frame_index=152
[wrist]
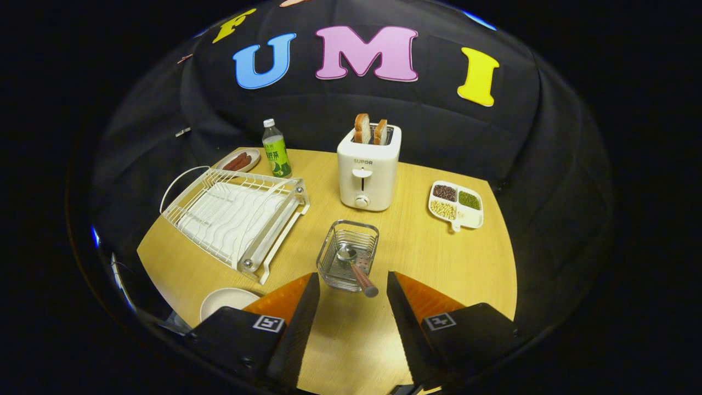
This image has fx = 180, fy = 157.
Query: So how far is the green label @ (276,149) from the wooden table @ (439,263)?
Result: approx. 19.3in
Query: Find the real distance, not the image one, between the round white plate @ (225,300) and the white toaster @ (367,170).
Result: approx. 15.4in
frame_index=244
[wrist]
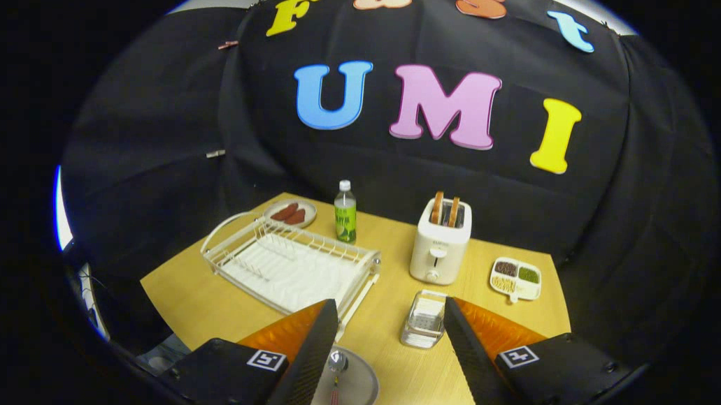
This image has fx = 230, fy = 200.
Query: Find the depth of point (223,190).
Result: approx. 40.2in
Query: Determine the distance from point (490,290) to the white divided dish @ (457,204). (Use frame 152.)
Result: approx. 9.3in
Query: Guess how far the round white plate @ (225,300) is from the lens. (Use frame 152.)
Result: approx. 8.4in
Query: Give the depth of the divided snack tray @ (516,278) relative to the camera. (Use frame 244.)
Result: approx. 17.5in
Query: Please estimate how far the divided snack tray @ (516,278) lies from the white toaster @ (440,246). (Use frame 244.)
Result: approx. 9.8in
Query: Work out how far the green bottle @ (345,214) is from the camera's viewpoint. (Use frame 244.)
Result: approx. 24.3in
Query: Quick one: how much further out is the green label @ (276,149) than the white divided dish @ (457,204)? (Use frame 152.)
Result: approx. 2.2in
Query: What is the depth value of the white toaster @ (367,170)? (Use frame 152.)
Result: approx. 12.6in
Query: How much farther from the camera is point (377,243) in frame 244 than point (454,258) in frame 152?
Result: 14.8in
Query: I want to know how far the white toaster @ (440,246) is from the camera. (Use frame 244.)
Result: approx. 17.5in
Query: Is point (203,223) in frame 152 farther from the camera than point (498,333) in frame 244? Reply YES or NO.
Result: YES
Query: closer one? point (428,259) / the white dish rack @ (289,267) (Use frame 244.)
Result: point (428,259)
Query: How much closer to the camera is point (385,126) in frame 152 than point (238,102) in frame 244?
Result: 19.3in
